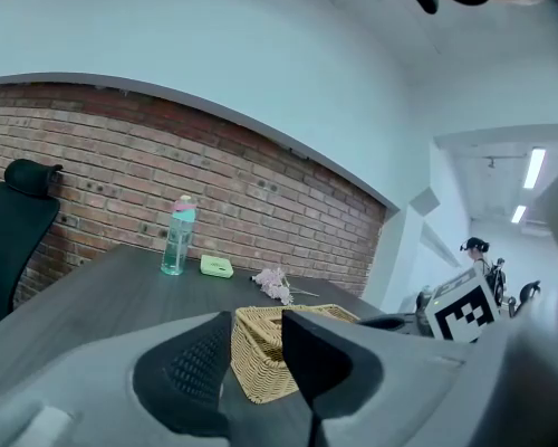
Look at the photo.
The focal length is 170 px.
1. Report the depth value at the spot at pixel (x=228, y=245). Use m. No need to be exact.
I'd estimate 0.79 metres.
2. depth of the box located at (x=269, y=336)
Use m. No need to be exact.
0.22 metres or so.
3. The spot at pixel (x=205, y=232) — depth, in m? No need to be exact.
0.73 metres from the camera.
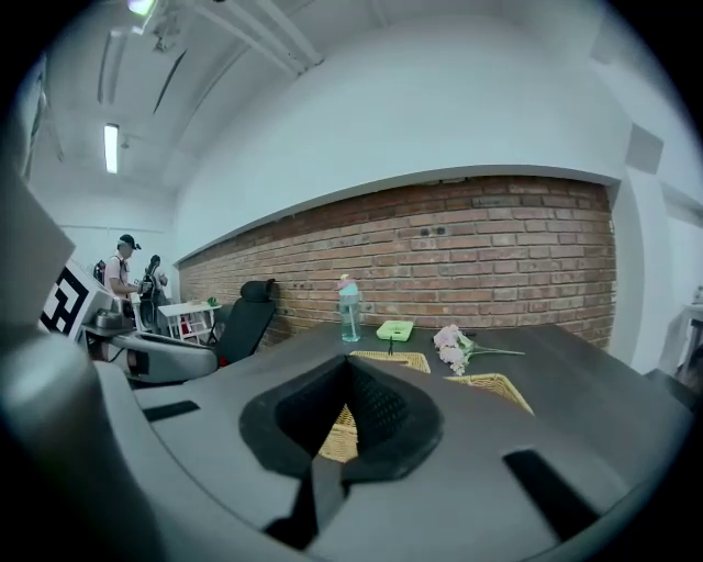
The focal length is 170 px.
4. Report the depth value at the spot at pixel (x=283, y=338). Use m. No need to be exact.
I'd estimate 1.14 metres.
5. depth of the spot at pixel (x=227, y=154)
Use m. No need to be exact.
1.19 metres or so.
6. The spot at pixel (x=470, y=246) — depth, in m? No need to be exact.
0.62 metres from the camera.
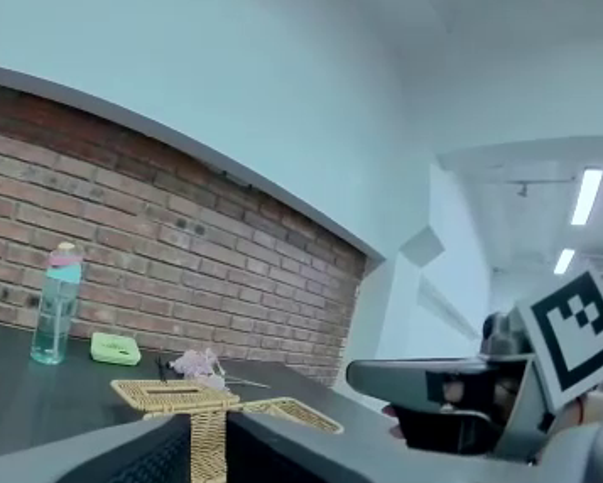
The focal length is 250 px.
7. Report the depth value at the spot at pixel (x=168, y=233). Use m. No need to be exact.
I'd estimate 0.75 metres.
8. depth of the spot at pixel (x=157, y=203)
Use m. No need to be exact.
0.73 metres or so.
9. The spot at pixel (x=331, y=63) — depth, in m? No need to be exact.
1.26 metres from the camera.
